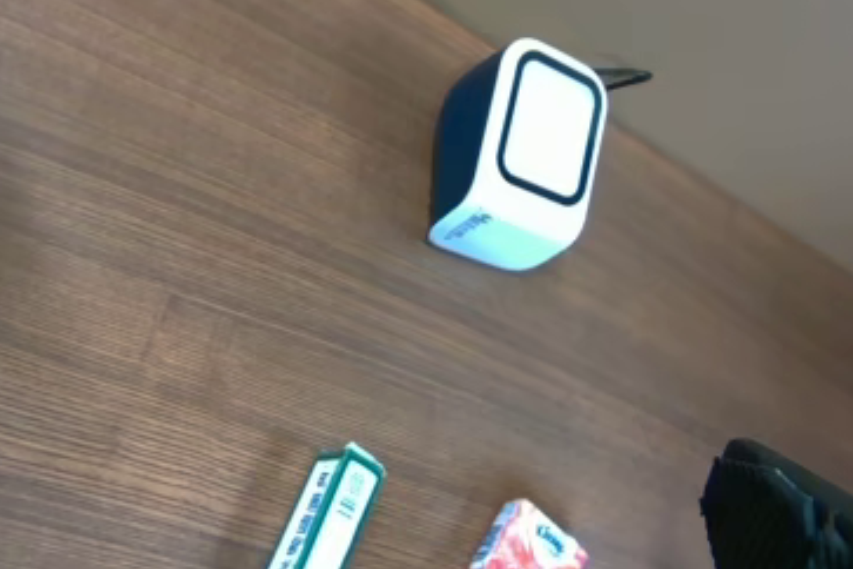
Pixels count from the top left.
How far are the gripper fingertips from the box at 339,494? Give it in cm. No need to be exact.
Approx. 28 centimeters

